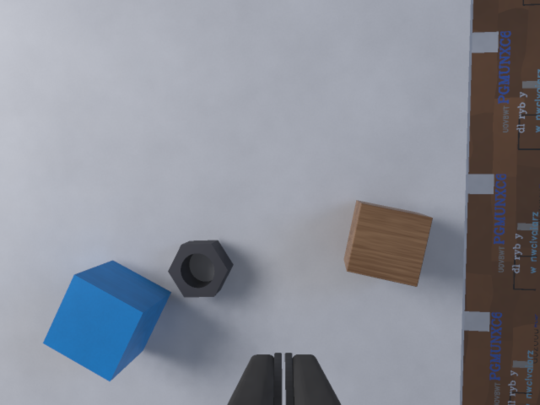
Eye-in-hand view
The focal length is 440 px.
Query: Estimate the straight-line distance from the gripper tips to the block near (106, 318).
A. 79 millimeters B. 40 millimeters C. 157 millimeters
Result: C
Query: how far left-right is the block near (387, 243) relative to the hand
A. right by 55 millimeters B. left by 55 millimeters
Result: A
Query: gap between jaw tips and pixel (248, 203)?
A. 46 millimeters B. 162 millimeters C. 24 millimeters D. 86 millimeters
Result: B
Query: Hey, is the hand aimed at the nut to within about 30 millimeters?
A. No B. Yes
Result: A
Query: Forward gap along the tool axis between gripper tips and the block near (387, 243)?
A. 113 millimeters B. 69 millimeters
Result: A
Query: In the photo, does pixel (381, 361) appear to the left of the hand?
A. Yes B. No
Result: B
